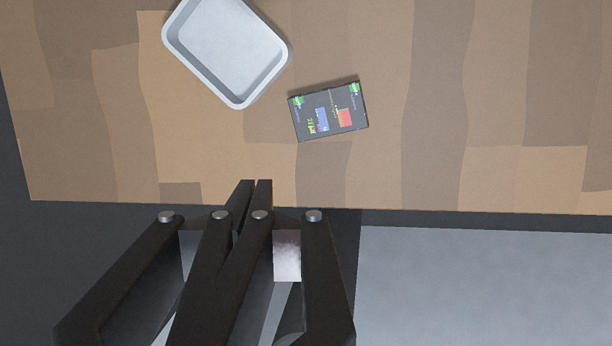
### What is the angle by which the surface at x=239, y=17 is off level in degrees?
Approx. 0°.

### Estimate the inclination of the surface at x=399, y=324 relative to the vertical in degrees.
Approx. 0°.

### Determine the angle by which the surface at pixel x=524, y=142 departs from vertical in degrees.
Approx. 90°.

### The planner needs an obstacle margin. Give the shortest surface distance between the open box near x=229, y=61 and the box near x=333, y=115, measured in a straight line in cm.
Approx. 2.1 centimeters.

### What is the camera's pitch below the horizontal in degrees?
Approx. 71°.

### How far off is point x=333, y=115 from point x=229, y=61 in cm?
Approx. 10.9 centimeters.

